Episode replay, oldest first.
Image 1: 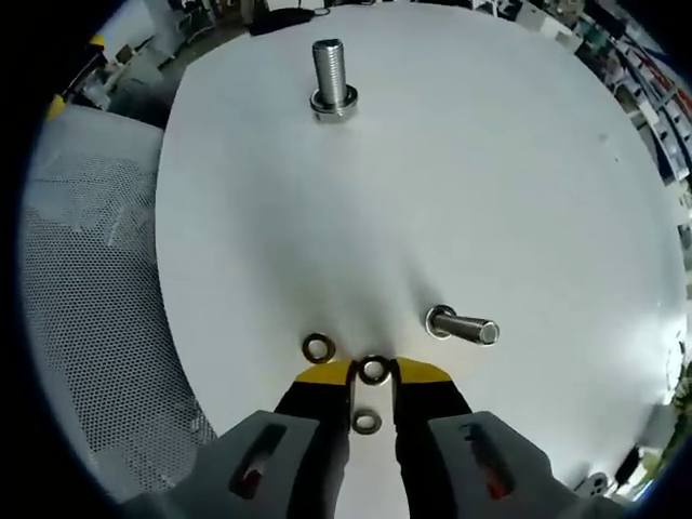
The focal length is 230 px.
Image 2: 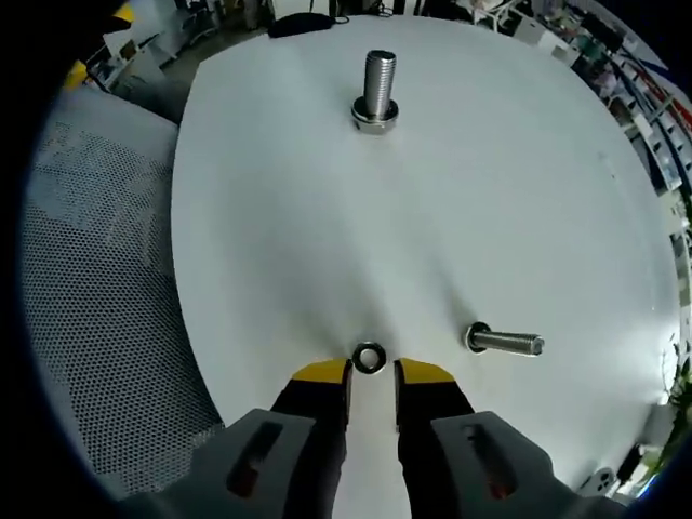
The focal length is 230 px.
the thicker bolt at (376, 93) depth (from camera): 13 cm
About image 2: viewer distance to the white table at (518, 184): 16 cm
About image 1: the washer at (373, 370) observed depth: 12 cm
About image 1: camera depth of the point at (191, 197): 14 cm
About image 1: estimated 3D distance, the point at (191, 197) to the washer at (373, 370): 19 cm
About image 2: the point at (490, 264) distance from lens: 14 cm
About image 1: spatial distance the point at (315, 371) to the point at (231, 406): 9 cm
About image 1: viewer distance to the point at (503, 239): 13 cm
